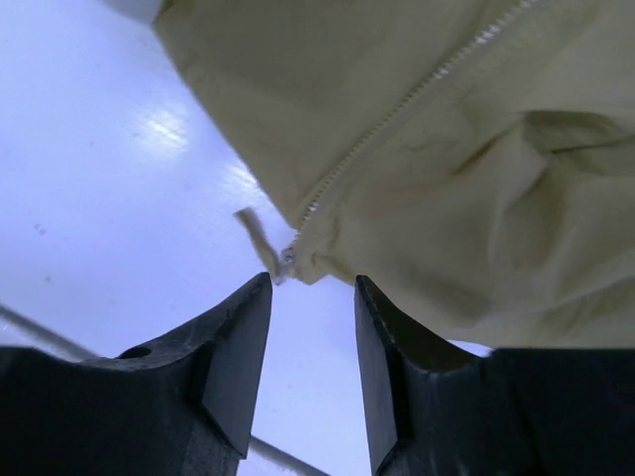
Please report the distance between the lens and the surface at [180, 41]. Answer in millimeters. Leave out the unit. 192
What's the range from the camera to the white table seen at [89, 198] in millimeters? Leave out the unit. 264
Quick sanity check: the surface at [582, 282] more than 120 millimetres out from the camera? Yes.
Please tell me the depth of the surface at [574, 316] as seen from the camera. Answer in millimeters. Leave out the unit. 211
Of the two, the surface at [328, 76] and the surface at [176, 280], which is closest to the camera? surface at [328, 76]
